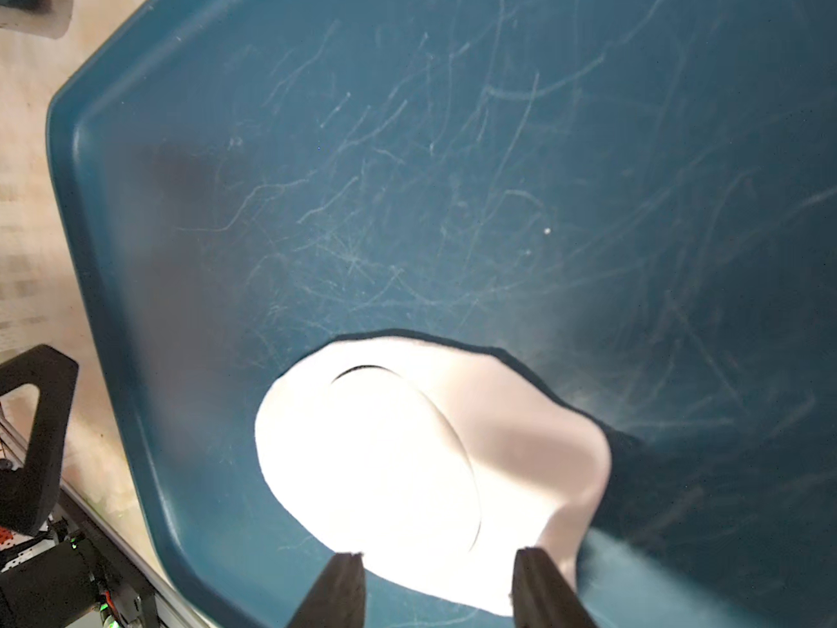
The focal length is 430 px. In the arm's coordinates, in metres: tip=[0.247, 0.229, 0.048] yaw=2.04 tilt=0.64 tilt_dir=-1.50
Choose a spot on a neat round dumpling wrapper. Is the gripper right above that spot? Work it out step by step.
Neat round dumpling wrapper: at (398, 465)
Spot straight below the gripper: (499, 510)
Offset right in the image ≈ -0.035 m
Offset up in the image ≈ 0.001 m
Image right, in the arm's axes = (cos(yaw), sin(yaw)) = (cos(2.04), sin(2.04)) = (-0.452, 0.892)
Image up, in the arm's axes = (-sin(yaw), cos(yaw)) = (-0.892, -0.452)
Move = offset right × image right + offset up × image up = -0.035 × (-0.452, 0.892) + 0.001 × (-0.892, -0.452) = (0.015, -0.032) m
New position = tip + move = (0.247, 0.229) + (0.015, -0.032) = (0.262, 0.197) m
Distance to move = √(0.015² + (-0.032)²) = 0.035 m
Lined up (within 0.02 m)? 0.035 ≥ 0.02, so no
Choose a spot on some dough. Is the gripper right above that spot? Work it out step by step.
Dough: at (580, 465)
Spot straight below the gripper: (499, 510)
Offset right in the image ≈ 0.021 m
Offset up in the image ≈ 0.019 m
Image right, in the arm's axes = (cos(yaw), sin(yaw)) = (cos(2.04), sin(2.04)) = (-0.452, 0.892)
Image up, in the arm's axes = (-sin(yaw), cos(yaw)) = (-0.892, -0.452)
Move = offset right × image right + offset up × image up = 0.021 × (-0.452, 0.892) + 0.019 × (-0.892, -0.452) = (-0.026, 0.010) m
New position = tip + move = (0.247, 0.229) + (-0.026, 0.010) = (0.221, 0.239) m
Distance to move = √((-0.026)² + 0.010²) = 0.028 m
Lined up (within 0.02 m)? 0.028 ≥ 0.02, so no
